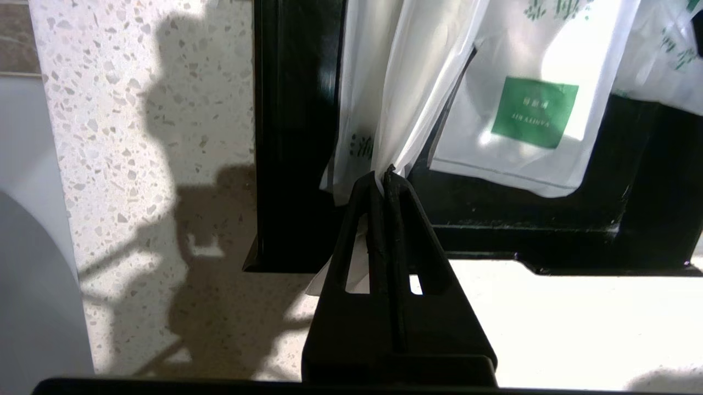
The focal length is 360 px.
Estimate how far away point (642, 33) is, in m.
0.15
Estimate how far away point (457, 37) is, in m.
0.14
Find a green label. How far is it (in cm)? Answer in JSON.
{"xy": [527, 127], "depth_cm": 15.8}
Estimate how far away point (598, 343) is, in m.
0.24
